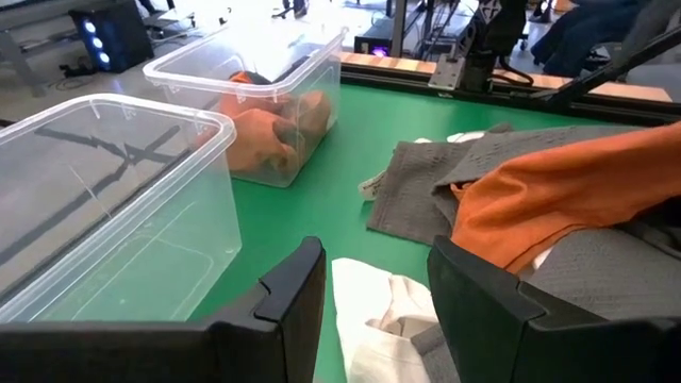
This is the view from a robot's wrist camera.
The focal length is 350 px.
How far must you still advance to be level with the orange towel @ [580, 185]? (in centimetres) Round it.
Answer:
12 cm
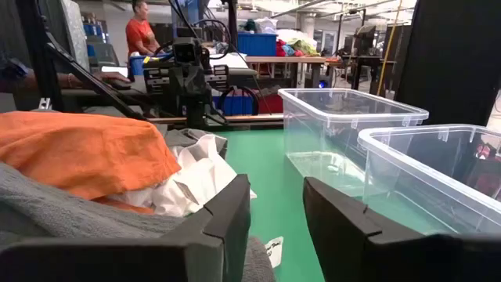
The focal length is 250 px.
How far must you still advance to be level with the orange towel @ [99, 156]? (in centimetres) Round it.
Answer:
14 cm
